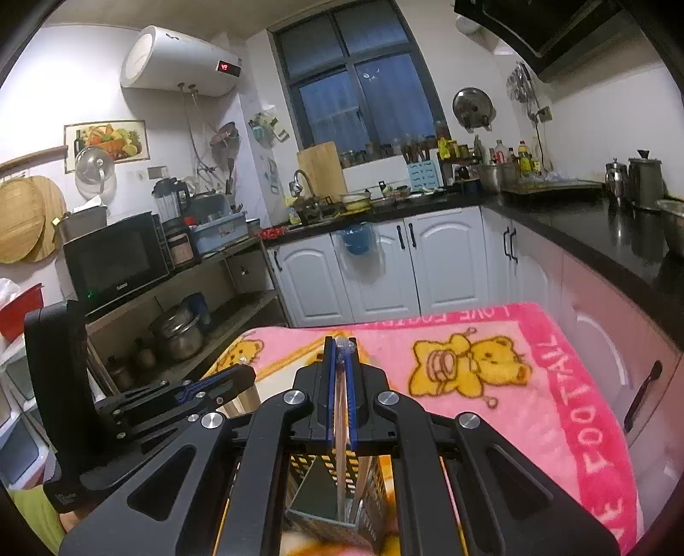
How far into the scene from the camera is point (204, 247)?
1196 millimetres

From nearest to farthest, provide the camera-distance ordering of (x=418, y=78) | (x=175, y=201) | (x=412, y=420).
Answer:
(x=412, y=420) < (x=175, y=201) < (x=418, y=78)

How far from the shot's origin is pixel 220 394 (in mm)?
148

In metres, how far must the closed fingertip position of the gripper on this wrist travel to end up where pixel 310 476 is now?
0.15

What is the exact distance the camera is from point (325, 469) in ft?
0.69

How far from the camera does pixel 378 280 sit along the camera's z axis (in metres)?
1.46

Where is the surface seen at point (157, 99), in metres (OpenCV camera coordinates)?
(-1.197, -1.189, 1.092)

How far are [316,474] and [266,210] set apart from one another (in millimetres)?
1814

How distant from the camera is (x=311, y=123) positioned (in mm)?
1893

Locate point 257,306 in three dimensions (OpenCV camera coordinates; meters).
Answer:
(-0.466, 0.142, 1.432)

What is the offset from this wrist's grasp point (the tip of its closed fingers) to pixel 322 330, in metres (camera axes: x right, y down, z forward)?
(-0.046, 0.091, 0.537)

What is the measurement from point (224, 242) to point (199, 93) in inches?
46.06

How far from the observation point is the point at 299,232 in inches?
58.74

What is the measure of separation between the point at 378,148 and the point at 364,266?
95.6 cm

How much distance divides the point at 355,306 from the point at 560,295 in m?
1.21

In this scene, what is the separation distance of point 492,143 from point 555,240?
142.0 cm

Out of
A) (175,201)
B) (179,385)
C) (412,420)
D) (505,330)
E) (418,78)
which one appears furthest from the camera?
(418,78)

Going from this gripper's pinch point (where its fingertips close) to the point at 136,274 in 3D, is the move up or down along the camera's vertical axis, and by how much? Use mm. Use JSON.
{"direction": "up", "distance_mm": 60}

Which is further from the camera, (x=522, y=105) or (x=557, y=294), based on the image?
(x=522, y=105)

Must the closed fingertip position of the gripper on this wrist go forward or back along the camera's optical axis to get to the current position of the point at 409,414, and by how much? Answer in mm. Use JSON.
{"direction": "back", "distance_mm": 59}

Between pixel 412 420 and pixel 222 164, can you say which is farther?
pixel 222 164

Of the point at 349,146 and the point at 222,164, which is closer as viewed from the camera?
the point at 222,164

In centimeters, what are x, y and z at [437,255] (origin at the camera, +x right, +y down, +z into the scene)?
(51.0, -13.5, 130.6)

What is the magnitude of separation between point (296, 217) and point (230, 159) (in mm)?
685

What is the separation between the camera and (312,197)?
1773 millimetres

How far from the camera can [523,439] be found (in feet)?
0.74

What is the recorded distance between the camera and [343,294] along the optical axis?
5.126 ft
